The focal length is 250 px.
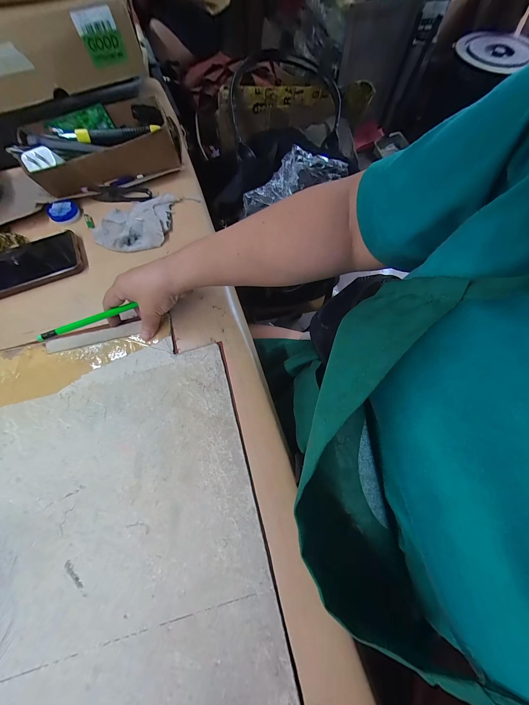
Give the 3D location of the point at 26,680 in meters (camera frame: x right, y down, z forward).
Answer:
(-0.195, 0.269, 0.208)

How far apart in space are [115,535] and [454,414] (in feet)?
1.008

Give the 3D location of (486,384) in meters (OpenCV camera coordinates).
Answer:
(0.108, 0.015, 0.122)

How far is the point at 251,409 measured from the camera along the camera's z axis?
29.2 cm

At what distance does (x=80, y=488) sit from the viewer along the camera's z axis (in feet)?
0.859

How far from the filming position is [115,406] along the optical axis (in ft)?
0.963

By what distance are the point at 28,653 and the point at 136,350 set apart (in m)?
0.281

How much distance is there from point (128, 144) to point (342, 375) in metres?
0.466

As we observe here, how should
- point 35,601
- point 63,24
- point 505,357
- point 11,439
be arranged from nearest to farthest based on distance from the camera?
point 505,357, point 35,601, point 11,439, point 63,24

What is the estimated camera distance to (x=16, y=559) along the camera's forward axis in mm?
239

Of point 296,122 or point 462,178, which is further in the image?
point 296,122

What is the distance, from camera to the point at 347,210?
22.9 centimetres

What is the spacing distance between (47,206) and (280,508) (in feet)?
1.777

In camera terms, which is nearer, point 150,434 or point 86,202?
point 150,434

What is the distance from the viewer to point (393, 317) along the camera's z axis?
0.469 feet

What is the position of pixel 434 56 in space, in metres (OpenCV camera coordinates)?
(1.098, -1.914, 1.635)

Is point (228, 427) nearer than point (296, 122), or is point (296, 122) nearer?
point (228, 427)

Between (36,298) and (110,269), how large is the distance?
9.9cm

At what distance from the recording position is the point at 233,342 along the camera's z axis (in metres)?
0.321

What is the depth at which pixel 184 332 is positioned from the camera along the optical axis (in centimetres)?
32.6

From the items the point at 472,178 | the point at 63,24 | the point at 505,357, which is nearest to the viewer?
the point at 505,357

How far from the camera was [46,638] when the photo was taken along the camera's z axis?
8.60 inches

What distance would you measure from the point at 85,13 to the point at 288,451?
604 millimetres
